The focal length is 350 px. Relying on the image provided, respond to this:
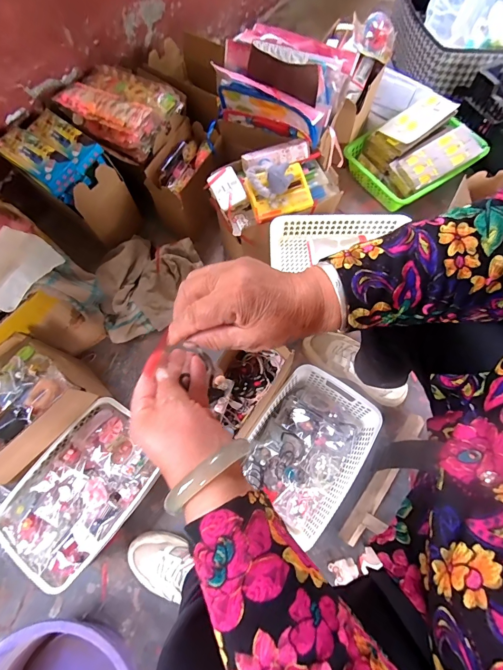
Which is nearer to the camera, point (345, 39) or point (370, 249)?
point (370, 249)

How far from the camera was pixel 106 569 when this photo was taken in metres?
0.68

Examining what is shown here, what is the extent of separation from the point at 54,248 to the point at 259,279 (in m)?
0.55

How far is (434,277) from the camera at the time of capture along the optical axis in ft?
0.92

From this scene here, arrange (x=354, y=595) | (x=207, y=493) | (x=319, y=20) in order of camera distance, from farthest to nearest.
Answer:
(x=319, y=20) > (x=354, y=595) > (x=207, y=493)

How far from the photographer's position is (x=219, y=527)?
22.3 centimetres

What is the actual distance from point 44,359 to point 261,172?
20.72 inches

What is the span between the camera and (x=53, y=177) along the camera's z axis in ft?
2.32

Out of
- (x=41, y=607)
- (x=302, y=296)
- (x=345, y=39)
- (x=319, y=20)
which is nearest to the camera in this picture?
(x=302, y=296)

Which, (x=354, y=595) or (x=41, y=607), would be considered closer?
(x=354, y=595)

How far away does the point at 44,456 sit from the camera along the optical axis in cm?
67.1

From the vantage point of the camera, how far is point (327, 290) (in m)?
0.28

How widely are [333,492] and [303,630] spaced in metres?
0.48

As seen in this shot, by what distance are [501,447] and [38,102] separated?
3.546 ft

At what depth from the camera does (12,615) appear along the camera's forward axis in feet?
2.12

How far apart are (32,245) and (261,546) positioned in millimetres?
635

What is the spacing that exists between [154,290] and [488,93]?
0.97 metres

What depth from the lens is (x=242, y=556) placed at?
21.8 cm

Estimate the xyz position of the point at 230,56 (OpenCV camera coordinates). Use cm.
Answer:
(-4.2, -56.4, 70.1)

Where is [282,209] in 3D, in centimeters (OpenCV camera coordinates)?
(5.9, -23.9, 66.2)

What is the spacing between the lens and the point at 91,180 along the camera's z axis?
759 mm

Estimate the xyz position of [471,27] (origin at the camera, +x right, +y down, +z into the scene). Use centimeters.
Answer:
(64.6, -90.1, 101.6)

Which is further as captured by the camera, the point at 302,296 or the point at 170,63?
the point at 170,63
